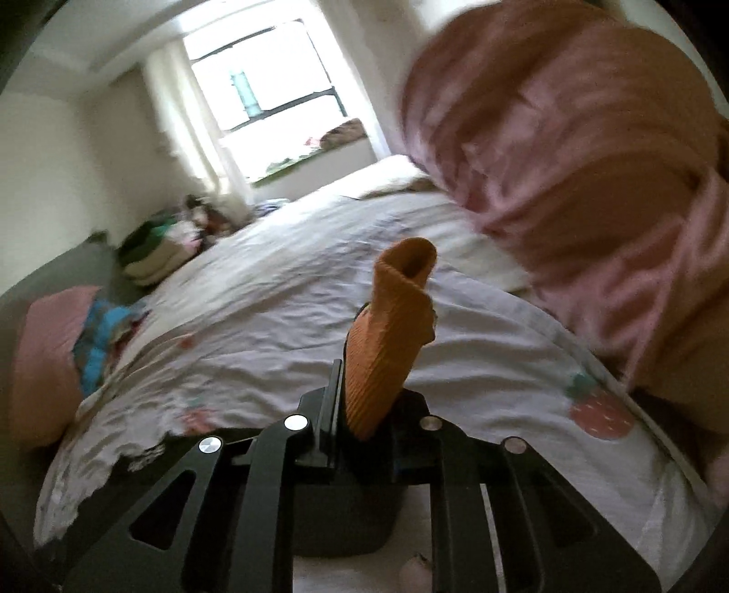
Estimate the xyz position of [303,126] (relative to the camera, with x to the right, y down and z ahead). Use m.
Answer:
(-0.697, -2.065, 2.817)

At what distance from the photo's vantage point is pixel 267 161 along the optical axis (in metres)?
2.515

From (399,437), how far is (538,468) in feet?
0.126

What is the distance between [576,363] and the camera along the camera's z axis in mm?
177

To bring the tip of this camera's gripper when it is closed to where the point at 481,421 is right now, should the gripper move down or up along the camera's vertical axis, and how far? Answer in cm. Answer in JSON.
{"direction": "down", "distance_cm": 6.2}

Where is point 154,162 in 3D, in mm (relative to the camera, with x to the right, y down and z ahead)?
(-1978, -1311, 1871)

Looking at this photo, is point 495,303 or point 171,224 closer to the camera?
point 495,303

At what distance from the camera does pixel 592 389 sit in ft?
0.513

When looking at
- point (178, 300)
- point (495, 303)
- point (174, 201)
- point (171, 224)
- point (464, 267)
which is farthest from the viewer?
point (174, 201)

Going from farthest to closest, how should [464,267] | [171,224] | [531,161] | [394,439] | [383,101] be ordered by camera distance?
[383,101]
[171,224]
[464,267]
[531,161]
[394,439]

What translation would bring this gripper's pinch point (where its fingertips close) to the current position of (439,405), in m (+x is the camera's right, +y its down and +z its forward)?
(0.066, 0.055, 0.094)

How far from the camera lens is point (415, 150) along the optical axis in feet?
1.674

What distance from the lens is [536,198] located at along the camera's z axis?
19.9 cm

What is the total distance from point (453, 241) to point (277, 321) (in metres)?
0.327

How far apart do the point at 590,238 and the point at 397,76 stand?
299.7cm

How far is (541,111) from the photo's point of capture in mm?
174

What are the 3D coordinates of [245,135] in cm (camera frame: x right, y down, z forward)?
(-136.0, -191.2, 263.8)

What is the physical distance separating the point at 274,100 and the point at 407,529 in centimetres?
365.7

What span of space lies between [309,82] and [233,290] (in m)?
3.208

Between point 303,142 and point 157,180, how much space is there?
158.0 cm

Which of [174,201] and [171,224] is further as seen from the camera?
[174,201]

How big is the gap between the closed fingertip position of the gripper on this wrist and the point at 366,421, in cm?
5.6

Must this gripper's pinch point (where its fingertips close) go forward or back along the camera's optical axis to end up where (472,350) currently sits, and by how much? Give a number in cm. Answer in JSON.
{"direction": "forward", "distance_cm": 11.9}

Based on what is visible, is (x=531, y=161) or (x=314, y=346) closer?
(x=531, y=161)

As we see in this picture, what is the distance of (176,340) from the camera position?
551mm

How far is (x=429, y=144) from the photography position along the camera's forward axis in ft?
1.310

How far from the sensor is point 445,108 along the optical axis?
1.084 feet
